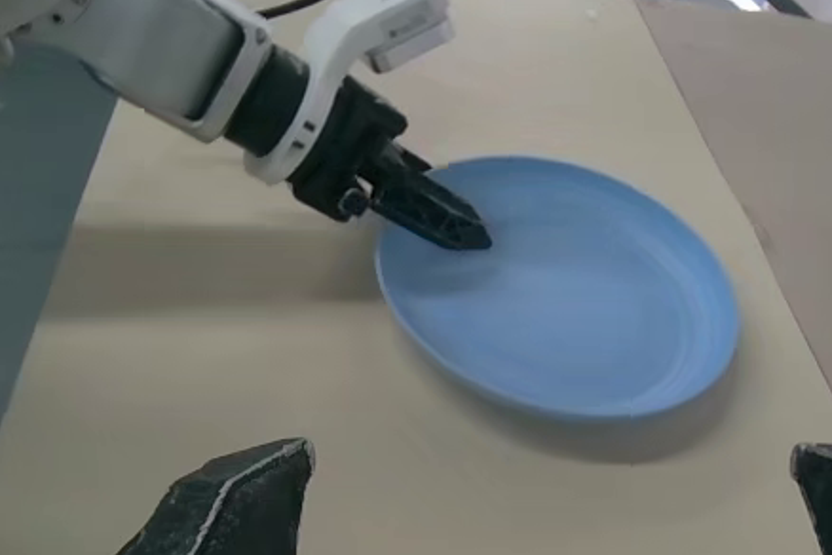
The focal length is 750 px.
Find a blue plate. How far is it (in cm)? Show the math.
Pixel: (568, 297)
Edges: (389, 224), (731, 356)
Apparent size = √((731 - 389)² + (356 - 224)²) = 367 px
Actual size ≈ 18.7 cm
Depth = focal length · actual size / apparent size = 750 · 18.7 / 367 = 38.2 cm
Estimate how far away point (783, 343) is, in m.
0.426
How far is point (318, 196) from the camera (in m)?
0.353
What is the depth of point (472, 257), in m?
0.403
